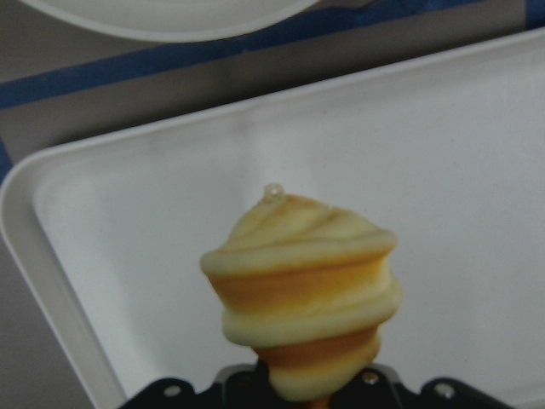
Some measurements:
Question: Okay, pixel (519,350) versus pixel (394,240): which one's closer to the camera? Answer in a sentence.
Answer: Between pixel (519,350) and pixel (394,240), the lens is nearest to pixel (394,240).

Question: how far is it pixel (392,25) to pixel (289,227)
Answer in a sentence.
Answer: Measured point to point, pixel (392,25) and pixel (289,227) are 4.2 inches apart.

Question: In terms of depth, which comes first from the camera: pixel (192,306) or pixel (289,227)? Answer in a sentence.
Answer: Of pixel (192,306) and pixel (289,227), nearest the camera position is pixel (289,227).

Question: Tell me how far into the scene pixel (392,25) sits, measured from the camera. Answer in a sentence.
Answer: The distance from the camera to pixel (392,25) comes out to 6.4 inches.

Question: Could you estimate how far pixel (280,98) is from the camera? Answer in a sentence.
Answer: Relative to the camera, pixel (280,98) sits at a depth of 6.5 inches.

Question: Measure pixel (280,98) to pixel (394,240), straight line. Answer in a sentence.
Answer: Between pixel (280,98) and pixel (394,240), the distance is 3.2 inches.

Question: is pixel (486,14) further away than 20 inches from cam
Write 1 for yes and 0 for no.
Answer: 0

